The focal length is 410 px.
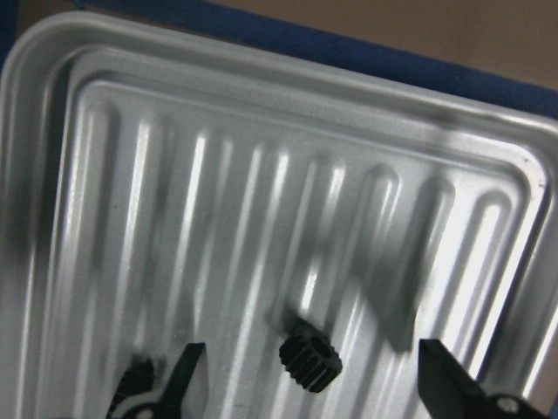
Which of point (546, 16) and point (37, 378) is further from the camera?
point (37, 378)

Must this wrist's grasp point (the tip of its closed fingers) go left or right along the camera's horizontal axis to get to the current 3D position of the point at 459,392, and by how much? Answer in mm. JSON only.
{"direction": "right", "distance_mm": 38}

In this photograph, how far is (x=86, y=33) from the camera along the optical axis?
0.428 feet

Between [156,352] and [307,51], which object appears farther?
[156,352]

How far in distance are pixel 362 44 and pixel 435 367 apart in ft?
0.359

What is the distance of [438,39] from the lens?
136 mm

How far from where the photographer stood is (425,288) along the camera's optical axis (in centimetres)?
15.2

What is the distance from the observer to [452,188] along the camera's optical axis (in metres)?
0.144

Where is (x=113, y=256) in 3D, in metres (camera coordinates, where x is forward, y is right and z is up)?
(0.154, -0.063, -0.018)

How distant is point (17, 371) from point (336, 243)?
0.139 meters

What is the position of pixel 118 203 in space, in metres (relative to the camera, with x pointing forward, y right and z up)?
(0.150, -0.060, 0.002)

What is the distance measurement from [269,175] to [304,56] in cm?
4.2

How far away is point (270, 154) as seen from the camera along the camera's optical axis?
144 millimetres

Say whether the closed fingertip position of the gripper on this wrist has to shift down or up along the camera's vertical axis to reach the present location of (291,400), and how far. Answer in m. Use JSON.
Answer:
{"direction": "down", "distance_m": 0.020}

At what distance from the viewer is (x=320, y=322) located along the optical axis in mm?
157

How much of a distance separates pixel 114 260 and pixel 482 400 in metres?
0.130

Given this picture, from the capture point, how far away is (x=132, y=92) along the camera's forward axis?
0.464 feet

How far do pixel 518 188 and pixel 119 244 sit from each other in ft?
0.481

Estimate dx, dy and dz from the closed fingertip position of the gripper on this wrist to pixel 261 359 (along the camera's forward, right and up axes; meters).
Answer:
(0.001, -0.020, -0.002)

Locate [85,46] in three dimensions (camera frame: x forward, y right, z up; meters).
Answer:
(0.136, -0.066, 0.055)

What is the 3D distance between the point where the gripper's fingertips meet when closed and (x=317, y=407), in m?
0.023

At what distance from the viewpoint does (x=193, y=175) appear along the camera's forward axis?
0.147m

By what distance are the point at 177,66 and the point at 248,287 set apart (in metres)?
0.083

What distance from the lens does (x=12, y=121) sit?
136 mm
